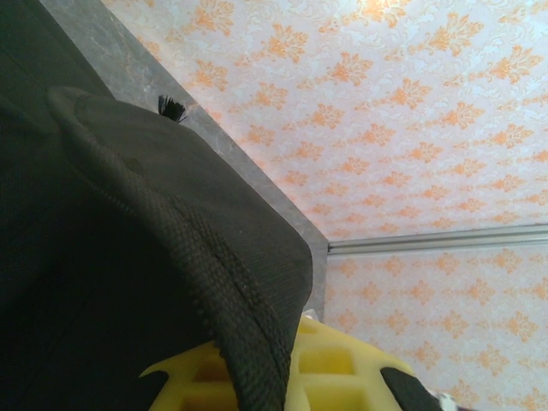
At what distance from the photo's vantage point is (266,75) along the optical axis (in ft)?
1.559

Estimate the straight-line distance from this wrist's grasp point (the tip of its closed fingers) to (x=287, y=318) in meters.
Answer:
0.030

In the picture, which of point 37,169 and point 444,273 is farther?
point 444,273

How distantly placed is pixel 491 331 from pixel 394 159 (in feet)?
1.448

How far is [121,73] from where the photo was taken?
394 mm

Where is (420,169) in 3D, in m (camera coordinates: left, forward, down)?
(-0.279, 0.620, -0.069)

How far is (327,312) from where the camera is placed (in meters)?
0.908

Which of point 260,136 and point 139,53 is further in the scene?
point 260,136

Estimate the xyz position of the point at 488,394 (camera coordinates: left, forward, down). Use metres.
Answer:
(-0.436, 0.665, 0.375)

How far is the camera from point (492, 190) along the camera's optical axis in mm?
650

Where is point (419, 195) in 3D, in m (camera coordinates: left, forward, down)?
(-0.313, 0.700, -0.022)

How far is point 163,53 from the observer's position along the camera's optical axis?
45.6 cm

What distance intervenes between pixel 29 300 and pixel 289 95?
1.436 ft

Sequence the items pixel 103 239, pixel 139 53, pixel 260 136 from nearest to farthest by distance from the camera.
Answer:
pixel 103 239 → pixel 139 53 → pixel 260 136

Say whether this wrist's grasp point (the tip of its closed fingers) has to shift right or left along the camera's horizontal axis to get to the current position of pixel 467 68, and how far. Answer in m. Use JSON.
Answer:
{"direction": "right", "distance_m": 0.250}

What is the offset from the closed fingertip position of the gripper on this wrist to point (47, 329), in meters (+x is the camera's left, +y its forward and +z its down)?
(0.093, 0.044, 0.016)

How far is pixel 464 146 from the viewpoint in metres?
0.553

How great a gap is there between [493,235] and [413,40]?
0.577 m

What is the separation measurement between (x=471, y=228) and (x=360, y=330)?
1.190 ft

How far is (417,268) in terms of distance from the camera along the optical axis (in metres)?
0.845

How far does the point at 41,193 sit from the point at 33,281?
0.139 ft

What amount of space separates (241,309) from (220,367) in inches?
0.85

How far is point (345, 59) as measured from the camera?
1.430 ft

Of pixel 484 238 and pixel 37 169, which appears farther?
pixel 484 238

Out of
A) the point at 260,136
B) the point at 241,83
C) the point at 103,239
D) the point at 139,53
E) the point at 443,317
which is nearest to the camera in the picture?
the point at 103,239

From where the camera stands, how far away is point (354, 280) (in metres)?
0.913

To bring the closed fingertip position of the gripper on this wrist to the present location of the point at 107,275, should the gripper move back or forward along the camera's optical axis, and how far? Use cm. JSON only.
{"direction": "forward", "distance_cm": 5.7}
